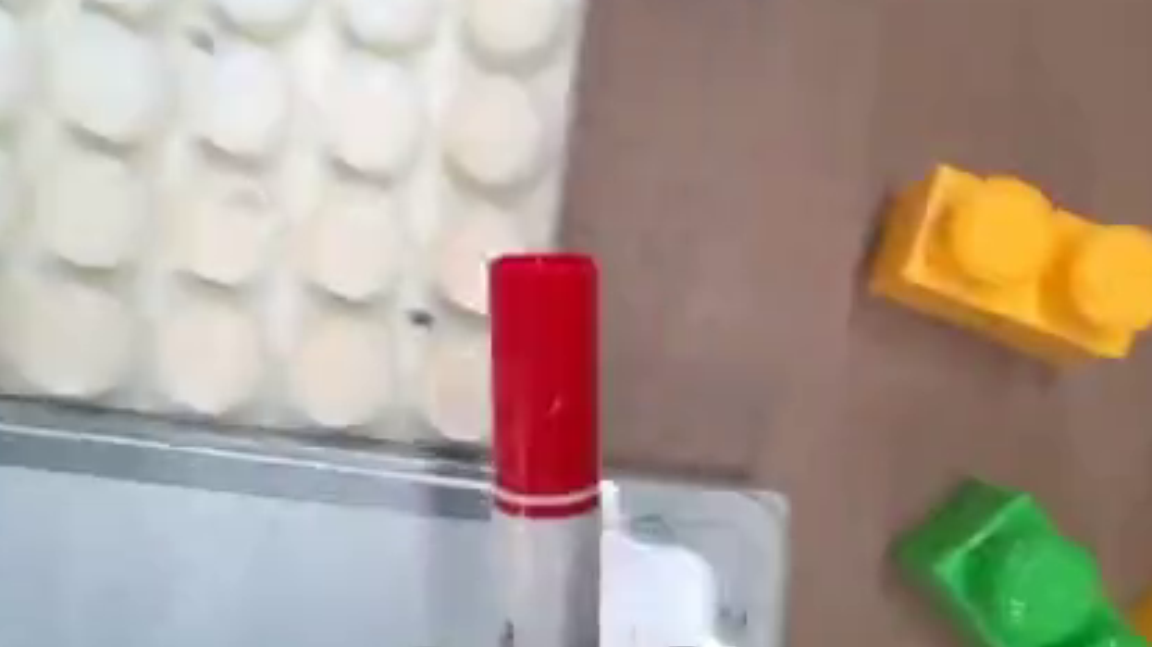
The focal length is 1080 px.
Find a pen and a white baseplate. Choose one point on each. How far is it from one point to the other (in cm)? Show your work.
Pen: at (545, 390), depth ~ 13.4 cm
White baseplate: at (62, 167), depth ~ 25.1 cm
Offset across the image ~ 13.2 cm
Depth offset = 25.1 - 13.4 = 11.7 cm
Total distance = sqrt(offset across the image**2 + depth offset**2) = sqrt(13.2**2 + 11.7**2) = 17.6 cm
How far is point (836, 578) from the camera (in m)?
0.30
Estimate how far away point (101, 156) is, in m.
0.25
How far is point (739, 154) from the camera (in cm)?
30.2
